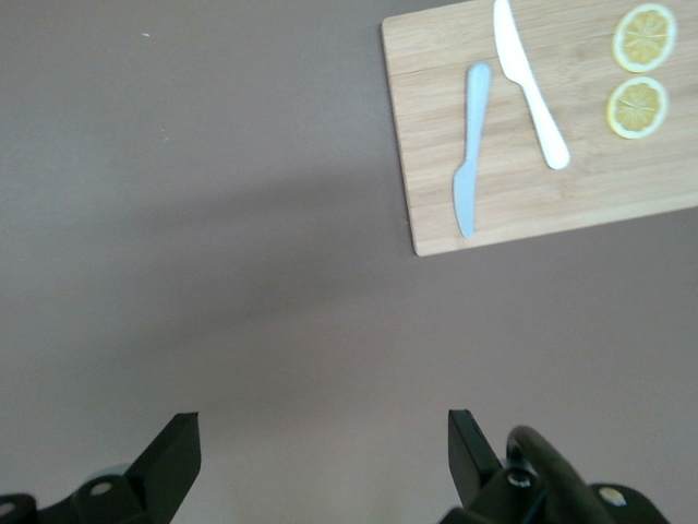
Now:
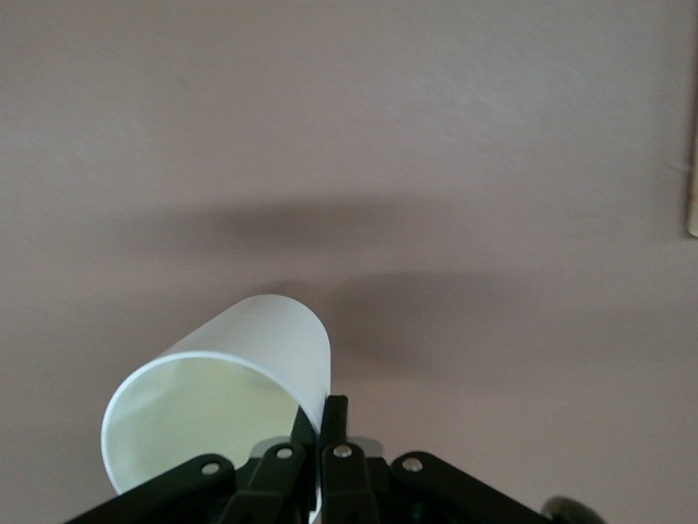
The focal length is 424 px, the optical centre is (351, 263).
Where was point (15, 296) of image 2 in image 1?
[73, 326]
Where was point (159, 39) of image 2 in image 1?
[141, 186]
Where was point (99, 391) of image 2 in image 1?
[128, 373]
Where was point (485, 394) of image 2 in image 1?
[337, 344]
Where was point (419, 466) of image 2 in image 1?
on the gripper
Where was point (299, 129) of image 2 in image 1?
[220, 223]
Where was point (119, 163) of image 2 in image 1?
[126, 249]
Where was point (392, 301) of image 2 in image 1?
[281, 303]
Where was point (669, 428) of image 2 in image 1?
[430, 349]
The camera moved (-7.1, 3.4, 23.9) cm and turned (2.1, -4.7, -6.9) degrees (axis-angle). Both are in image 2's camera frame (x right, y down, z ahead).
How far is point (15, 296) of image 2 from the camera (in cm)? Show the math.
In image 1: (73, 326)
Lens distortion: small
Corrected for the turn = (73, 326) rotated by (-2.1, 4.7, 6.9) degrees = (113, 308)
Disparity in x = 113 - 15 = 98 px
Pixels from centre = 113 - 351 = -238 px
Depth = (focal length × move right - pixels from centre × move ahead) / disparity = (424 × (-7.1) - (-238) × 23.9) / 98 = (-3010.4 - (-5688.2)) / 98 = 2677.8 / 98 = 27.3 cm
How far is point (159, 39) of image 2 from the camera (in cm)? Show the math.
In image 1: (141, 186)
Lens distortion: small
Corrected for the turn = (141, 186) rotated by (-2.1, 4.7, 6.9) degrees = (193, 183)
Disparity in y = 183 - 39 = 144 px
Pixels from centre = 183 - 263 = -80 px
Depth = (focal length × move down - pixels from centre × move ahead) / disparity = (424 × 3.4 - (-80) × 23.9) / 144 = (1441.6 - (-1912)) / 144 = 3353.6 / 144 = 23.3 cm
